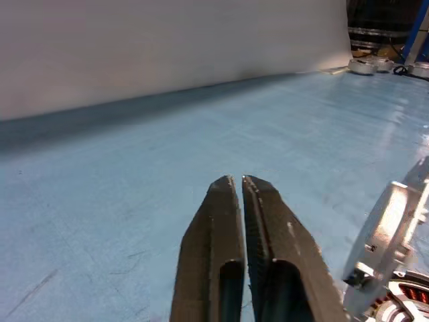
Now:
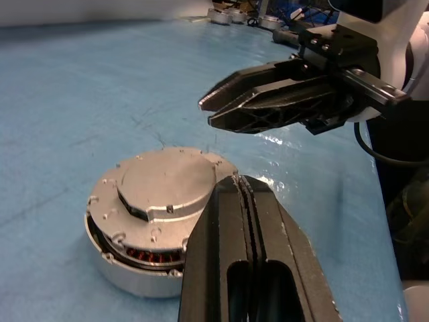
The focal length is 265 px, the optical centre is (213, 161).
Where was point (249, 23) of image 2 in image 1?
[395, 72]
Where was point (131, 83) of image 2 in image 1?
[301, 148]
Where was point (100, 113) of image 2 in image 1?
[286, 183]
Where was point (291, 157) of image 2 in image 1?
out of view
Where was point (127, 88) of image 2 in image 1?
[299, 153]
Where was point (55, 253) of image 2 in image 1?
out of view
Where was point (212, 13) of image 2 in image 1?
[355, 64]
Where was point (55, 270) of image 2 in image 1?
out of view
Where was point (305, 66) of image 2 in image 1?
out of view
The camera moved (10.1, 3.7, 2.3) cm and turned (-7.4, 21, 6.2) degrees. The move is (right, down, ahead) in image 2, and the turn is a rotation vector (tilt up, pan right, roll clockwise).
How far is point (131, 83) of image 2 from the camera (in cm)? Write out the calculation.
In image 1: (301, 148)
Lens distortion: small
Without the rotation = (301, 148) rotated by (7.4, -21, -6.2) degrees = (198, 110)
Disparity in x = 198 - 131 = 67 px
Pixels from centre = 198 - 213 = -15 px
Depth = (focal length * move right - pixels from centre * move ahead) / disparity = (265 * 10.1 - (-15) * 2.3) / 67 = (2676.5 - (-34.5)) / 67 = 2711 / 67 = 40.5 cm
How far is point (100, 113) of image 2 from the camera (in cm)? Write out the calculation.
In image 1: (286, 183)
Lens distortion: small
Without the rotation = (286, 183) rotated by (7.4, -21, -6.2) degrees = (187, 146)
Disparity in x = 187 - 100 = 87 px
Pixels from centre = 187 - 213 = -26 px
Depth = (focal length * move right - pixels from centre * move ahead) / disparity = (265 * 10.1 - (-26) * 2.3) / 87 = (2676.5 - (-59.8)) / 87 = 2736.3 / 87 = 31.5 cm
